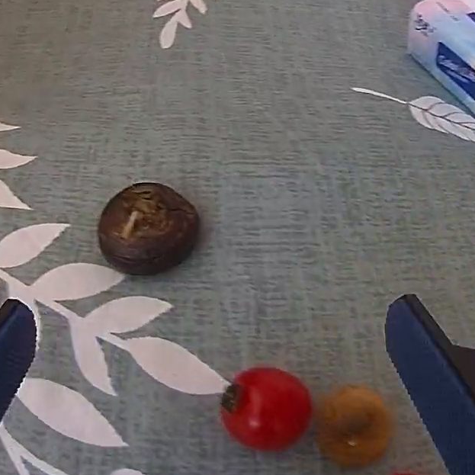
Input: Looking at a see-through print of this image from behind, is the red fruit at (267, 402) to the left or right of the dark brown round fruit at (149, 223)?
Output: left
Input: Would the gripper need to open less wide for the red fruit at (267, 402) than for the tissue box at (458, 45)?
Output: yes
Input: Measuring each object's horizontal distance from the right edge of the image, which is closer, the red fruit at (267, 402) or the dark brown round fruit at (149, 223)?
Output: the red fruit
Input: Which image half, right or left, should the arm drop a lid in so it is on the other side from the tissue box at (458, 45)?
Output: left
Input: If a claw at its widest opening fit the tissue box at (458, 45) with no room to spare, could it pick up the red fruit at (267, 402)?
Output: yes
